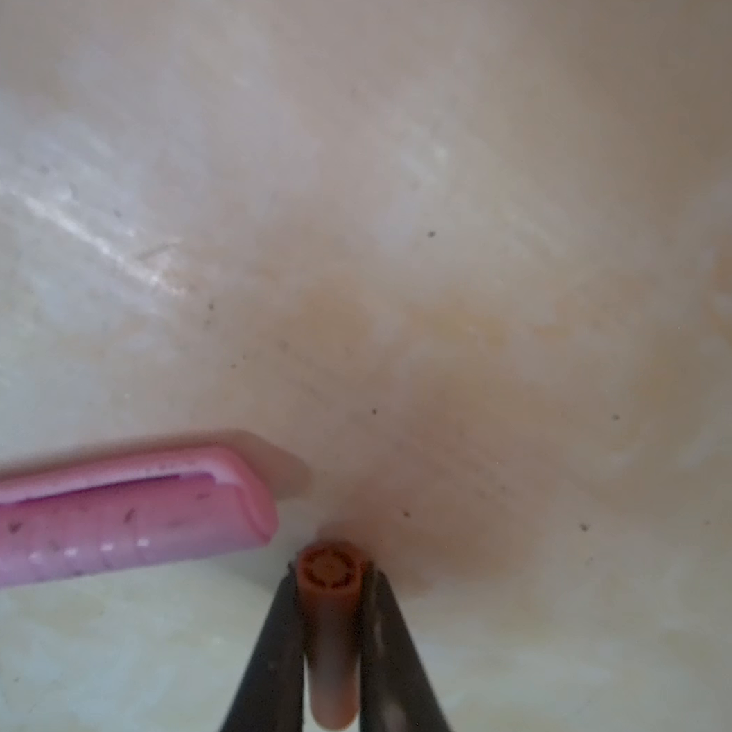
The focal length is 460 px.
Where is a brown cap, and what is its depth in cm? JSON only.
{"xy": [330, 627], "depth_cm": 8.5}
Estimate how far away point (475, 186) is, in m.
0.06
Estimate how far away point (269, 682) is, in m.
0.07
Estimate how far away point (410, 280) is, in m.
0.07
